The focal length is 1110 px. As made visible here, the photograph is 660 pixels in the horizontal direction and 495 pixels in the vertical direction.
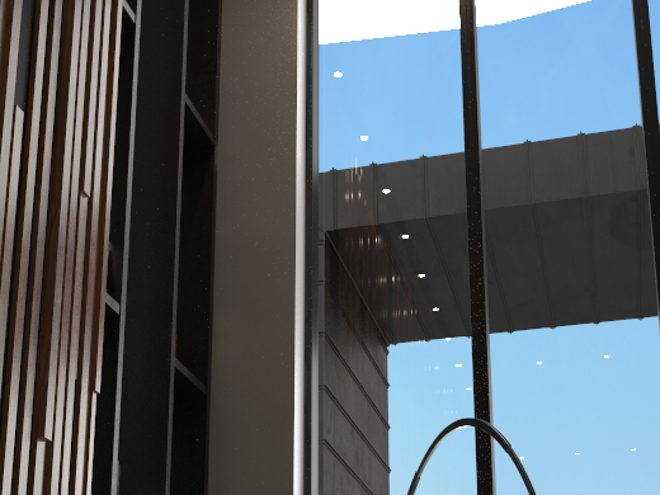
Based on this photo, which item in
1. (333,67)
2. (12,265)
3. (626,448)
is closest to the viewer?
(12,265)

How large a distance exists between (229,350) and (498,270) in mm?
1366

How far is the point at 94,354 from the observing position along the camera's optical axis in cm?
381

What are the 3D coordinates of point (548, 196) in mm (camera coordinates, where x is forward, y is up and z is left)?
(5624, 241, -1073)

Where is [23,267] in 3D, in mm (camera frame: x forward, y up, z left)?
(3433, -62, 928)

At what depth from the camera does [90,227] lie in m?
3.94

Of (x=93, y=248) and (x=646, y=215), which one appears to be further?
(x=646, y=215)

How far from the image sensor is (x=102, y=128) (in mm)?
4159

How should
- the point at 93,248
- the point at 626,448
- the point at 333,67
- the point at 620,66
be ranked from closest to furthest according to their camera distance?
the point at 93,248 < the point at 626,448 < the point at 620,66 < the point at 333,67

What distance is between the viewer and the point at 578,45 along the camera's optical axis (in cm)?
597

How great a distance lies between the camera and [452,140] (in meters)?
5.91

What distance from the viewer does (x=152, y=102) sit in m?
5.55

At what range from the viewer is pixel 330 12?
6.48m

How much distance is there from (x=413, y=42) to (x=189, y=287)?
182 cm

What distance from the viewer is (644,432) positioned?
16.3ft

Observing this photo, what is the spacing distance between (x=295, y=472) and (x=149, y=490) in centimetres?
73

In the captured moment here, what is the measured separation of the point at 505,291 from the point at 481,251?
222 mm

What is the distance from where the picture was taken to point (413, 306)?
555cm

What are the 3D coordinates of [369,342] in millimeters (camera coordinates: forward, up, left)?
(5520, -461, -197)

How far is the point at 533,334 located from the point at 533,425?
18.0 inches

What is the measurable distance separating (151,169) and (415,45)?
169cm

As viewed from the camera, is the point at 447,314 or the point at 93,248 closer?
the point at 93,248

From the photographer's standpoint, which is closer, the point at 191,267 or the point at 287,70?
the point at 191,267
